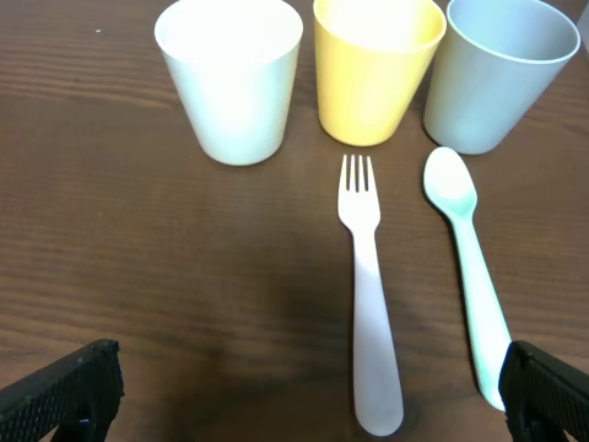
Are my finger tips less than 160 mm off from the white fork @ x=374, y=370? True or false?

true

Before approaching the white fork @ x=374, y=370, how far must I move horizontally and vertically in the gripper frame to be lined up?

34 mm right; 76 mm down

